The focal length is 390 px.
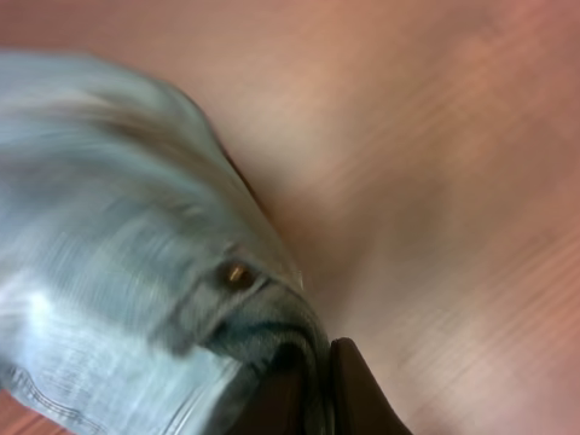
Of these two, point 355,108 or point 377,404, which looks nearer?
point 377,404

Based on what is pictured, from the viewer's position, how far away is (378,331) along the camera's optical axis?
0.320 metres

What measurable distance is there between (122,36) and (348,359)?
1.040ft

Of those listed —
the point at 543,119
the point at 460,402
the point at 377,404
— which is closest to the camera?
the point at 377,404

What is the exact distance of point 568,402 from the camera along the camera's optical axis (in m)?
0.315

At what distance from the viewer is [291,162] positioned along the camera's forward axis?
1.015 feet

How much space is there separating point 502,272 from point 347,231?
5.14 inches

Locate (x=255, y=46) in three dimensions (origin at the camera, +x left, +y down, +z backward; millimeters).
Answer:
(26, -131, -301)

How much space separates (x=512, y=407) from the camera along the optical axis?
0.320 meters

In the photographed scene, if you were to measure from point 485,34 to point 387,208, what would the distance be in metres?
0.151

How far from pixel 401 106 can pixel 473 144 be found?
63 millimetres

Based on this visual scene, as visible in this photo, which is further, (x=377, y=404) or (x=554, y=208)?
(x=554, y=208)

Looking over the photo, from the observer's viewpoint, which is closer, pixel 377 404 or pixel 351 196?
pixel 377 404

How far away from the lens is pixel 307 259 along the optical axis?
1.042 ft

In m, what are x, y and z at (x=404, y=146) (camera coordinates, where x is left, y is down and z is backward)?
(-0.090, -0.055, -0.301)

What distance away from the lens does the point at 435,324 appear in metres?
0.316

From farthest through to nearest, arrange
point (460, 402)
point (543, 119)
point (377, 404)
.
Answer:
point (460, 402)
point (543, 119)
point (377, 404)

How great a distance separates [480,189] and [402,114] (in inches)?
3.36

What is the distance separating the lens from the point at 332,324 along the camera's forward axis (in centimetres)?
32.2

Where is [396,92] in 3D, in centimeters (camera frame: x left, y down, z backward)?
(-8.3, -9.6, -29.6)

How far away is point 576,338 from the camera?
0.308 meters

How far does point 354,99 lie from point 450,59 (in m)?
0.079

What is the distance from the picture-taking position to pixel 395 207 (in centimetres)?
30.7
